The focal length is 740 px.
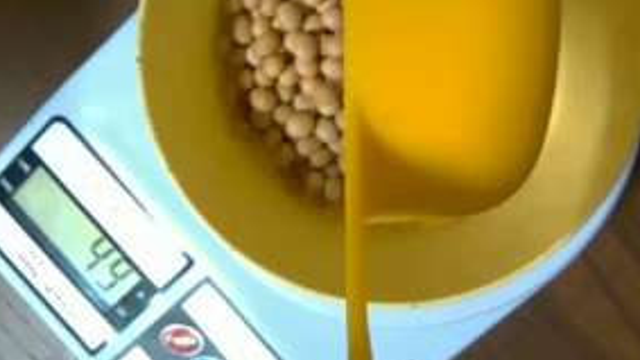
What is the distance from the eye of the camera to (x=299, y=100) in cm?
20.3

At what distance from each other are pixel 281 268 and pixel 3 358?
0.156 m

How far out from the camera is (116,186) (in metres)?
0.247

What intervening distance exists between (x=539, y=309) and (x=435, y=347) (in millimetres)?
43

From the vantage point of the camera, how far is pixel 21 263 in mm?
261

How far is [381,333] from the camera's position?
0.237m

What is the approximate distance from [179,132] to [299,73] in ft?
0.122

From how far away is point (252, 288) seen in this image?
244 millimetres

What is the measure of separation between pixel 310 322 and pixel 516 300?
0.219 feet

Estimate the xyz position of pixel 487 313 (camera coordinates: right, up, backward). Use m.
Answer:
(0.054, -0.043, -0.232)

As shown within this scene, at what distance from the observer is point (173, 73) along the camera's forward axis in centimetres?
18.5

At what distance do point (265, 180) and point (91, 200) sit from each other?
0.256 feet

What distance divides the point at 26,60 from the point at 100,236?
2.76 inches

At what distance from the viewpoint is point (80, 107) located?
0.243 metres

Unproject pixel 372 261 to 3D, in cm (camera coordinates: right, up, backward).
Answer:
(1.4, -2.1, -19.0)

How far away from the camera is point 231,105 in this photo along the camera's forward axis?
20.3 cm

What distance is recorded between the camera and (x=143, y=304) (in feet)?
0.832

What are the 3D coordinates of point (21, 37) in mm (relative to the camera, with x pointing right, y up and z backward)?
(-106, 51, -264)
